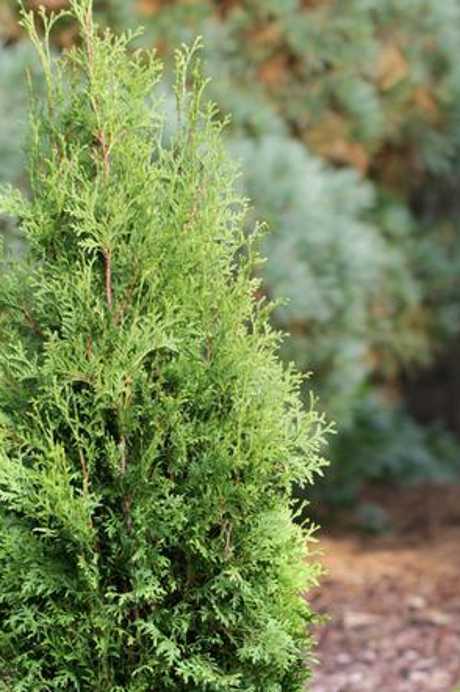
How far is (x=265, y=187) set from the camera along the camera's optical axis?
272 inches

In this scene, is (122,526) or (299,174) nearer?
(122,526)

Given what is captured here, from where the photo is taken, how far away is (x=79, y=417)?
3238 mm

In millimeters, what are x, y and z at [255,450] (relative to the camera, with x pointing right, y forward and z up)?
(52, 3179, -210)

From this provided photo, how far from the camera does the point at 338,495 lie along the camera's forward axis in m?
8.78

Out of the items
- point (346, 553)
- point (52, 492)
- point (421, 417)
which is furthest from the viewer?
point (421, 417)

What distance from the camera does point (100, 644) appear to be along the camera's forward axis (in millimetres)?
3094

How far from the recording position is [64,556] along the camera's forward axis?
319cm

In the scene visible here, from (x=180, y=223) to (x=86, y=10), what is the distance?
0.52m

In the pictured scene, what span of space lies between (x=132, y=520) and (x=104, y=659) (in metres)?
0.29

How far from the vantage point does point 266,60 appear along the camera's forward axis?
7700mm

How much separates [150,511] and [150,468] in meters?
0.11

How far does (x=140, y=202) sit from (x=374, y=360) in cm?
501

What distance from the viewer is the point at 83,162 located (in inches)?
132

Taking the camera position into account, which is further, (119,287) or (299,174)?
(299,174)

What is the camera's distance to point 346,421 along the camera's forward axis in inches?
281

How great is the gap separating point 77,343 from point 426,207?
7251 mm

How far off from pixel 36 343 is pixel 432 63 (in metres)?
5.18

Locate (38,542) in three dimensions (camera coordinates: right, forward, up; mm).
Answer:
(-389, 3174, -398)

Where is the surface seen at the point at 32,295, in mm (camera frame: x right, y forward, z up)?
(-417, 3326, 107)

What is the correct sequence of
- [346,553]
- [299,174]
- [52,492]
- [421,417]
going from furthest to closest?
[421,417] → [346,553] → [299,174] → [52,492]

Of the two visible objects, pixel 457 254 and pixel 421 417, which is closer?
pixel 457 254

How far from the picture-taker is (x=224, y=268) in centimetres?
332
